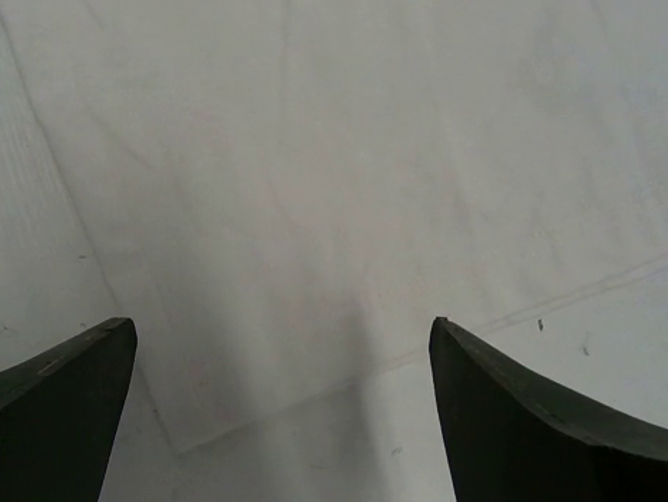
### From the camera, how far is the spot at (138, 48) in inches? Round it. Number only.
7

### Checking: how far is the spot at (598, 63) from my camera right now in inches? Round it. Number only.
8

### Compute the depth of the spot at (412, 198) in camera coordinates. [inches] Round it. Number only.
8

